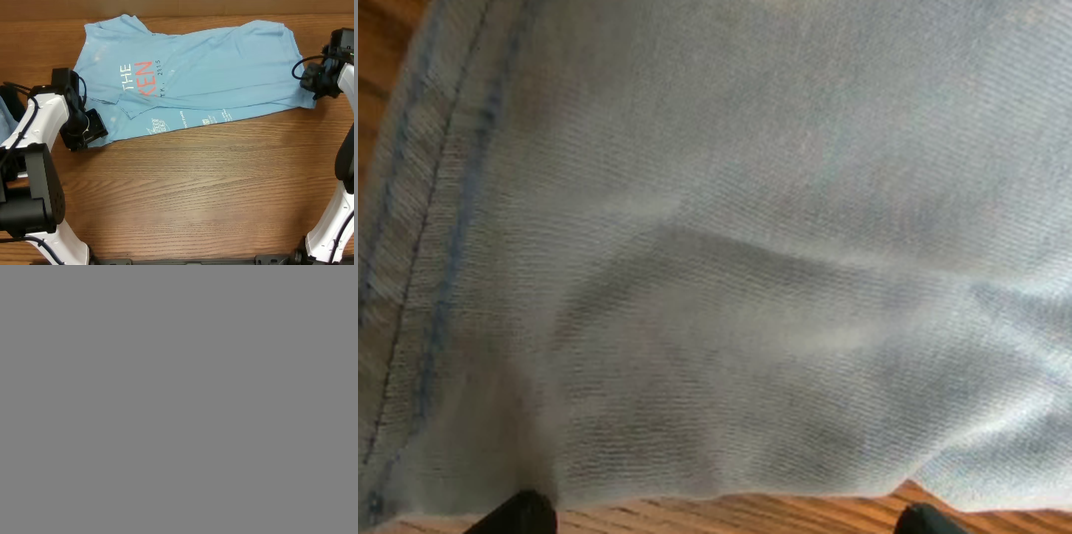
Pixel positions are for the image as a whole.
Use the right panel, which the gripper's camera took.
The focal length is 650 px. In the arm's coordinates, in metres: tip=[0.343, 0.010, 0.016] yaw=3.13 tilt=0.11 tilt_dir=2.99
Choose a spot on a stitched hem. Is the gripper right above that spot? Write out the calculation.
Stitched hem: at (388, 337)
Where the gripper would land: (710, 427)
Error right in the picture: about -0.050 m
Error up in the picture: about 0.021 m
Picture right, in the arm's axes = (cos(yaw), sin(yaw)) = (cos(3.13), sin(3.13)) = (-1.000, 0.012)
Picture up, in the arm's axes = (-sin(yaw), cos(yaw)) = (-0.012, -1.000)
Move = error right * picture right + error up * picture up = -0.050 * (-1.000, 0.012) + 0.021 * (-0.012, -1.000) = (0.050, -0.022) m
Target = tip + move = (0.343, 0.010) + (0.050, -0.022) = (0.393, -0.012) m
Distance to move = sqrt(0.050^2 + (-0.022)^2) = 0.055 m
Lined up (within 0.02 m)? 0.055 >= 0.02, so no
